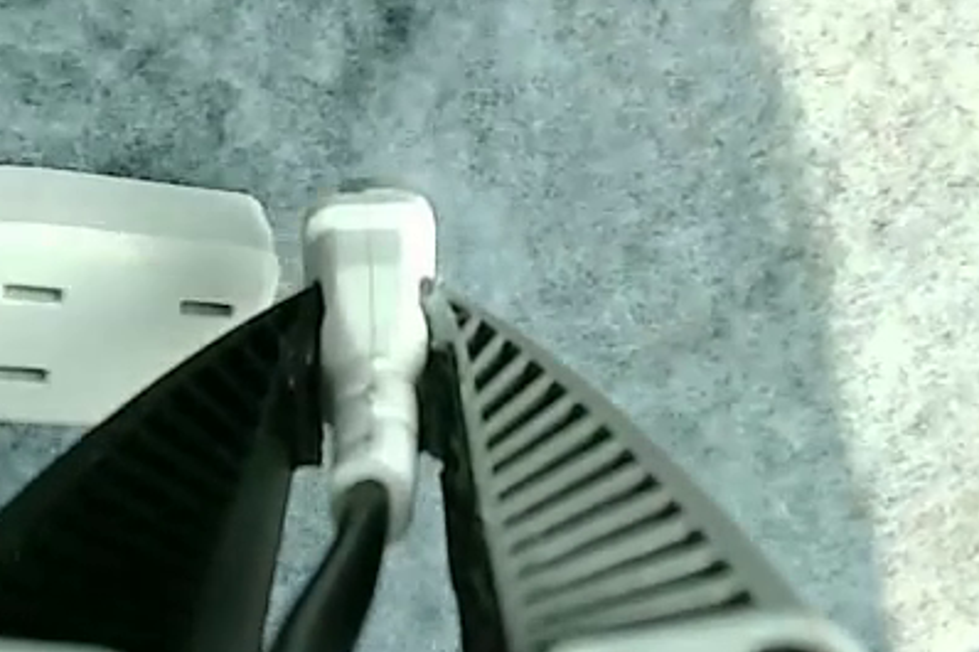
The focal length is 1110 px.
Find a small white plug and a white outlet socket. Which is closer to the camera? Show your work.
Small white plug: at (367, 249), depth ≈ 12.6 cm
White outlet socket: at (70, 291), depth ≈ 14.7 cm
Depths: 12.6 < 14.7
Closer to the camera: small white plug
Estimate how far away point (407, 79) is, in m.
0.163
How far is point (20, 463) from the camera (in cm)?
17.0
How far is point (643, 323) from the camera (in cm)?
20.4
